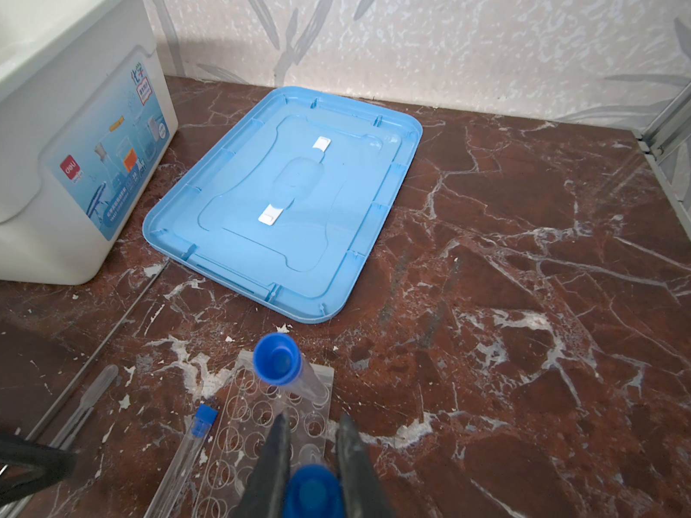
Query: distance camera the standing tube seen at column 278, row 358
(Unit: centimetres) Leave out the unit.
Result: 9.4
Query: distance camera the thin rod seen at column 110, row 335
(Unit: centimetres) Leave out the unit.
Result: 24.6
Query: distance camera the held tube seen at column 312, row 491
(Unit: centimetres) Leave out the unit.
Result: 7.5
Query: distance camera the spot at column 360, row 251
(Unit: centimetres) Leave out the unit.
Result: 31.8
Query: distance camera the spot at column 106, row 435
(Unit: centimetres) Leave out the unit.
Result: 20.9
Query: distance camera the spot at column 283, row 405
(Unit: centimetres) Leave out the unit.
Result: 23.3
